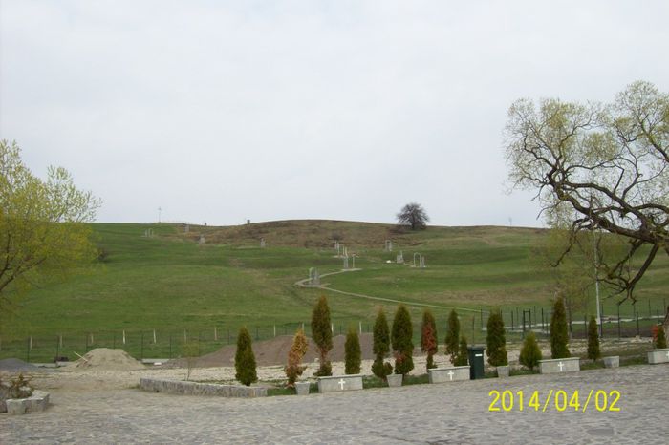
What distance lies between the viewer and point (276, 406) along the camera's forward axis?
67.0 ft

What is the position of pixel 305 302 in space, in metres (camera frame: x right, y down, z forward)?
(-3.20, 8.77, 78.94)

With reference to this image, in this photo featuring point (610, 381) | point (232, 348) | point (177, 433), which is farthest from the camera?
point (232, 348)

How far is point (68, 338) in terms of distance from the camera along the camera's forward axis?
5728cm

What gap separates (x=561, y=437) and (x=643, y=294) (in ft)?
225

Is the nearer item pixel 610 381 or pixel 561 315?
pixel 610 381

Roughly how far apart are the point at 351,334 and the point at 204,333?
35.6 m

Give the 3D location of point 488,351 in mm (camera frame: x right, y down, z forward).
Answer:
(5925, 4971, 27578)

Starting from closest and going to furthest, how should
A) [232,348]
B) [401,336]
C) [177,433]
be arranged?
1. [177,433]
2. [401,336]
3. [232,348]

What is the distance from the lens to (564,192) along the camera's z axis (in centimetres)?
3291

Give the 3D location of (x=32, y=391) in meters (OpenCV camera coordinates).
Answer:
(-9.89, 5.51, 23.48)

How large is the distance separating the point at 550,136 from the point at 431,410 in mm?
19578

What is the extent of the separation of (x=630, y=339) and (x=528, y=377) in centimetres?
2314

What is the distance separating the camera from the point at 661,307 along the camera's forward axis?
2677 inches

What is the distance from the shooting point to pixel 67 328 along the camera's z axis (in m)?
61.8

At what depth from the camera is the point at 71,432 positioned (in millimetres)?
16078

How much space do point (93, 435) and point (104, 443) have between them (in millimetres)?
1332

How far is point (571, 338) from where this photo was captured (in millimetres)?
51562

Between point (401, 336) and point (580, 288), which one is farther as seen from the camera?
point (580, 288)

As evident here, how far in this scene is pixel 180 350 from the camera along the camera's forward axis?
51.0 metres

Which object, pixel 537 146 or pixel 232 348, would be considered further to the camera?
pixel 232 348

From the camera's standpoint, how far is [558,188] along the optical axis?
32812mm

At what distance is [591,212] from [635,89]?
21.1 ft
